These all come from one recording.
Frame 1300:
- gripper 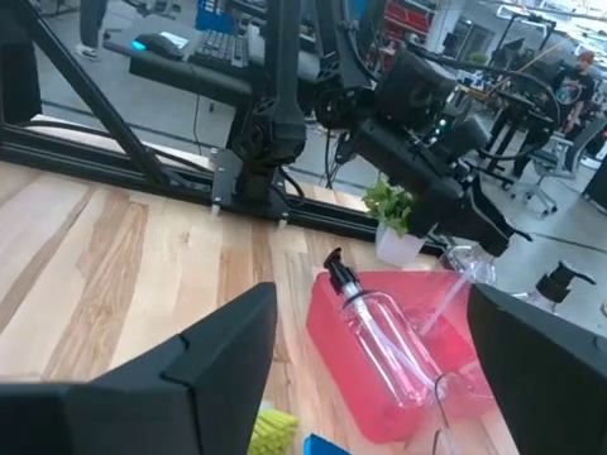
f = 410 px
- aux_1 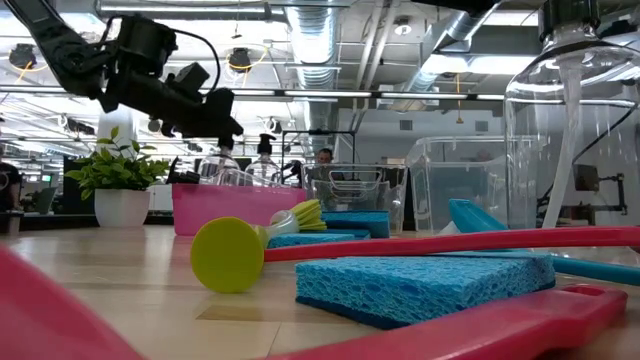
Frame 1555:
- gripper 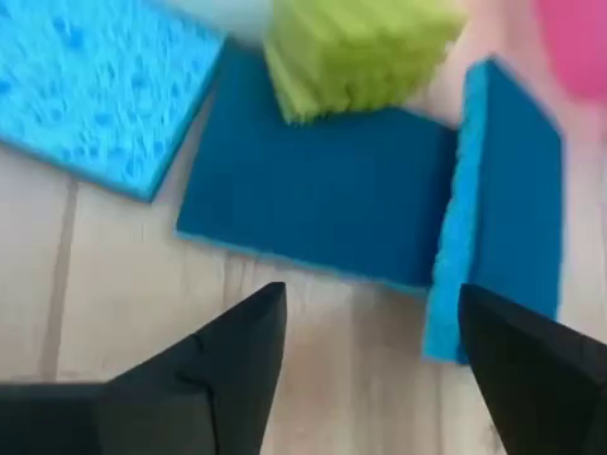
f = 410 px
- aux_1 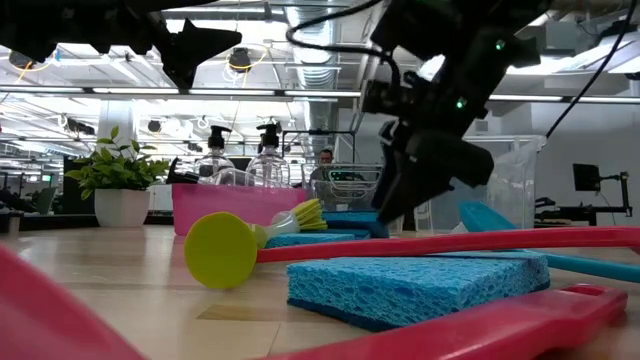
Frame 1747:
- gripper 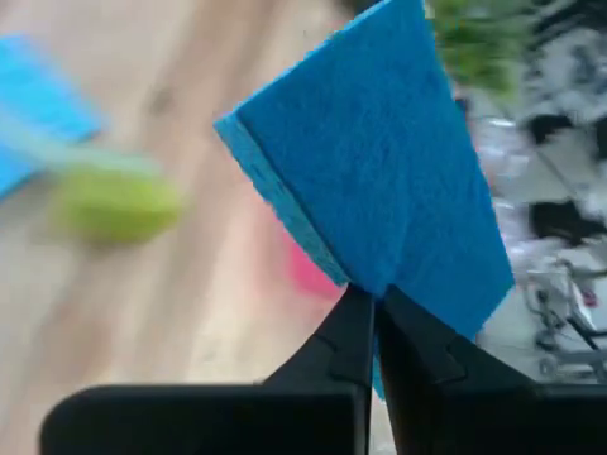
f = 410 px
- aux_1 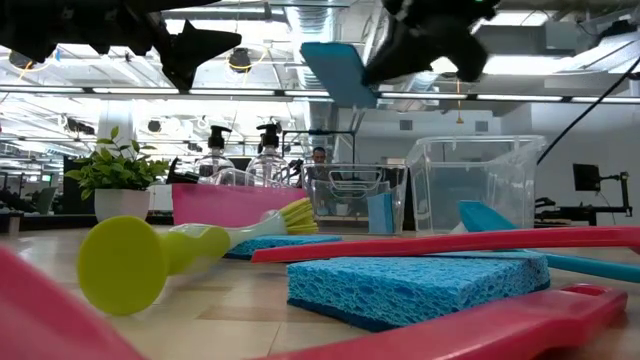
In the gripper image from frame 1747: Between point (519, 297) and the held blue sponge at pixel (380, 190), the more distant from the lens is point (519, 297).
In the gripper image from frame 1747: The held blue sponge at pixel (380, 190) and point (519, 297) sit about 297.0 cm from each other.
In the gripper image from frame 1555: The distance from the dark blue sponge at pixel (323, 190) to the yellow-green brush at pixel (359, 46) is 4.8 cm.
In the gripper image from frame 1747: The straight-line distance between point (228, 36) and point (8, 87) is 19.1 cm.
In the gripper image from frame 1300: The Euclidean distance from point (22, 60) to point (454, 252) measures 64.7 cm.
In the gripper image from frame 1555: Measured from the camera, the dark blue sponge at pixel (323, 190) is 14.5 cm away.
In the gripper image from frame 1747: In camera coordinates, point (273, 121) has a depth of 8.8 cm.
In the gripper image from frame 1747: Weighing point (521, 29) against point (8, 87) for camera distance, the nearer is point (8, 87).
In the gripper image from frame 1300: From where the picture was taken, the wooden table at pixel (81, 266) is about 48.4 cm away.
